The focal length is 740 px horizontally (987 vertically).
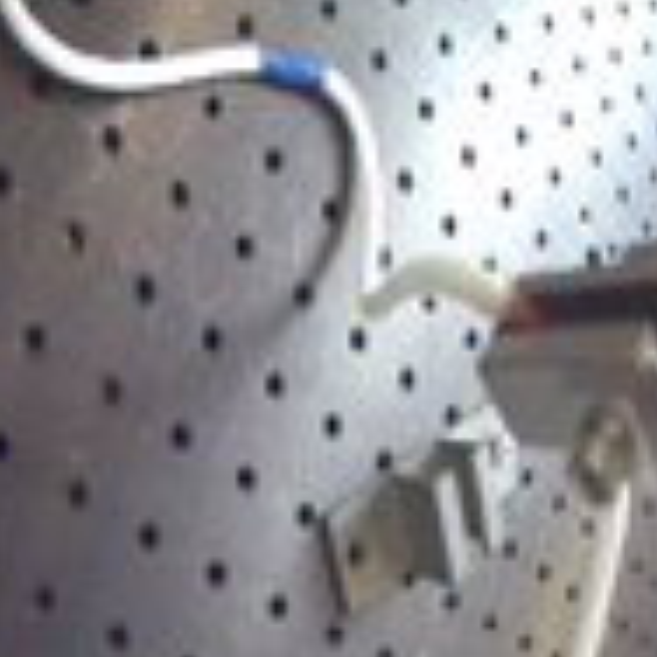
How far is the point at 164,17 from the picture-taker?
22.0cm

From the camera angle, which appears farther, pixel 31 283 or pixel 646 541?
pixel 646 541

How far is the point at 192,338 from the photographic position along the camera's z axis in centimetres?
22.5

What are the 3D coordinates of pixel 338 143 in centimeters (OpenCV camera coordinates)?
(0.4, -4.9, 25.6)

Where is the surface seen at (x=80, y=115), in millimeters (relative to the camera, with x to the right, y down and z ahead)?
(-73, -47, 205)

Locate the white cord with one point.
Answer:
[150, 73]

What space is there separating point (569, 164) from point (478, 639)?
0.551 ft

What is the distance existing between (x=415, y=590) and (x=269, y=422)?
82 millimetres

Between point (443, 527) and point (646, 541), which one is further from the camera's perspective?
point (646, 541)

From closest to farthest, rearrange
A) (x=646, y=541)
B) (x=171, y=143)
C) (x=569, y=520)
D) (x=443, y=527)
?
(x=171, y=143), (x=443, y=527), (x=569, y=520), (x=646, y=541)

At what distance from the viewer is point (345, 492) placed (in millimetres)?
256

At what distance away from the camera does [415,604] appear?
0.897ft

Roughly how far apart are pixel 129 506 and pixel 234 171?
0.281ft

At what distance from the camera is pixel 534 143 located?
315 millimetres

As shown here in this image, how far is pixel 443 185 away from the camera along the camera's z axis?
0.933 feet

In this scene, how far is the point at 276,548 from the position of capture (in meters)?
0.24

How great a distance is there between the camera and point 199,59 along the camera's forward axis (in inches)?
8.68

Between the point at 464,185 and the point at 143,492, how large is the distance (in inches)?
6.14
